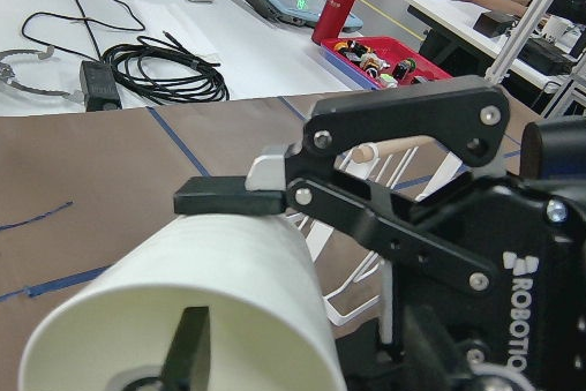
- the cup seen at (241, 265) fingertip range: 3.9cm
